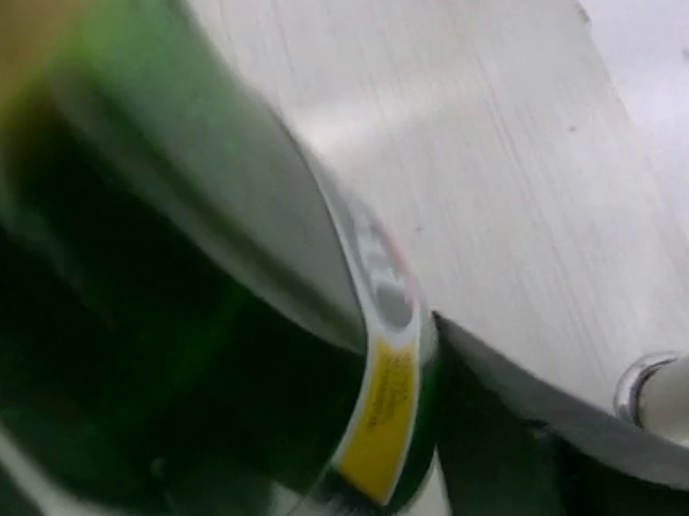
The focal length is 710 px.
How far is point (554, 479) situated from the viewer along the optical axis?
0.080 metres

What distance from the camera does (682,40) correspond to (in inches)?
11.56

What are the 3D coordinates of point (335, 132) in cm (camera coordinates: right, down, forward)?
(-0.3, -3.7, 20.9)

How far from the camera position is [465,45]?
8.59 inches

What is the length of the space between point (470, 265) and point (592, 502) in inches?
4.99

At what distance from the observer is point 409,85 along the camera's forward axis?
21.4 centimetres

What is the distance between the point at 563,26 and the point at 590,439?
16.9 cm

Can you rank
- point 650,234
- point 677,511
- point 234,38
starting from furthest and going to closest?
1. point 234,38
2. point 650,234
3. point 677,511

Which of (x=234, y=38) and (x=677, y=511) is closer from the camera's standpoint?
(x=677, y=511)

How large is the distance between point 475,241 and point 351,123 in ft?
0.165

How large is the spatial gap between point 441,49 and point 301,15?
4.5cm

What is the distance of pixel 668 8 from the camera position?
0.299m

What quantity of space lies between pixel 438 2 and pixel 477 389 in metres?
0.151

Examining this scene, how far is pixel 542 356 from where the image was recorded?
0.188m

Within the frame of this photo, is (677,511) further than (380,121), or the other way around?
(380,121)

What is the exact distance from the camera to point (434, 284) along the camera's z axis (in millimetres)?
194

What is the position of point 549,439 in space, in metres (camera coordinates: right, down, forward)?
(0.024, 0.021, 0.085)

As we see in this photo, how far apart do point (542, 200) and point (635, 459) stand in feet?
0.434

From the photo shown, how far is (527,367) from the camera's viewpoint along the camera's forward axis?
0.615 feet

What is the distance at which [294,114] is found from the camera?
0.211 meters

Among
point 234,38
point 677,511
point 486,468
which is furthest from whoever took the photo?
point 234,38

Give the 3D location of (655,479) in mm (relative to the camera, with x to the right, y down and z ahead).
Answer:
(28, 20, 67)
